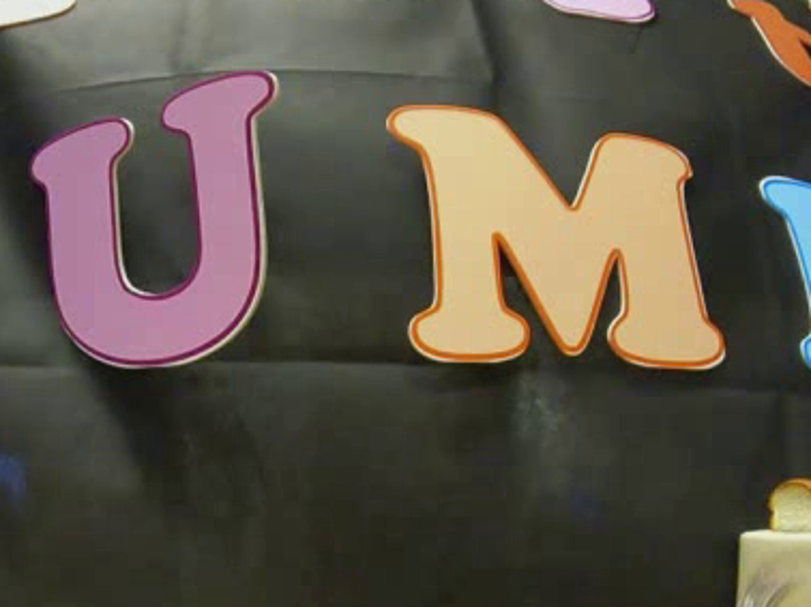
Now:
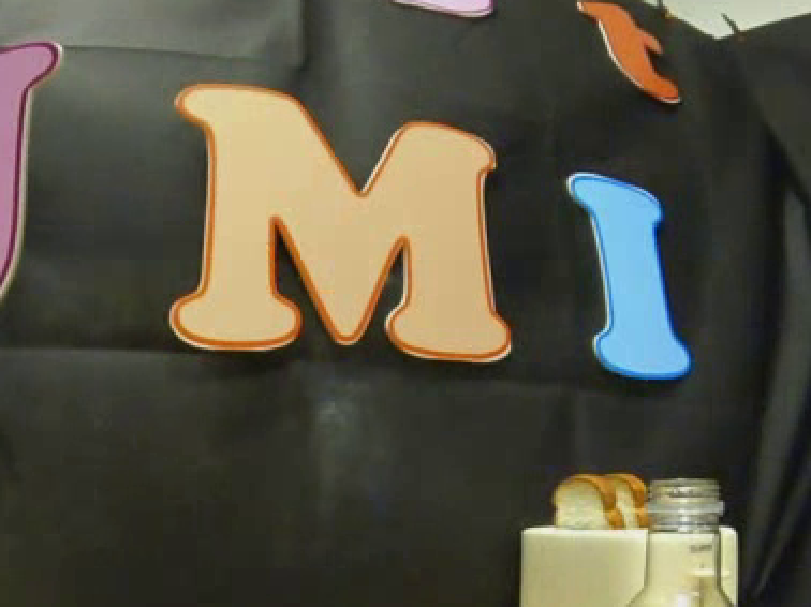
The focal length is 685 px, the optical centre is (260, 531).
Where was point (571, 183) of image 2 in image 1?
[763, 187]
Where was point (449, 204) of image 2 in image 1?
[654, 215]
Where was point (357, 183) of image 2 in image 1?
[567, 197]
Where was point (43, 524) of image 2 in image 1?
[294, 527]
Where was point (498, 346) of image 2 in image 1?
[713, 353]
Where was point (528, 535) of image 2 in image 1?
[746, 538]
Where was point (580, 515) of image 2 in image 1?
[795, 519]
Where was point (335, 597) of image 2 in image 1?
[567, 599]
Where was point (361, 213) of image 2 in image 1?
[574, 227]
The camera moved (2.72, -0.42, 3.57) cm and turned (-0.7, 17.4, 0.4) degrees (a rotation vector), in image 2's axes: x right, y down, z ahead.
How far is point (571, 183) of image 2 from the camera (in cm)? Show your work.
Same point in image 1: (763, 187)
Lens distortion: too large to triangulate
Depth by eye ≈ 63.2 cm
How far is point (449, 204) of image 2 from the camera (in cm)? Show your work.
Same point in image 1: (654, 215)
Lens distortion: too large to triangulate
Depth by eye ≈ 58.7 cm
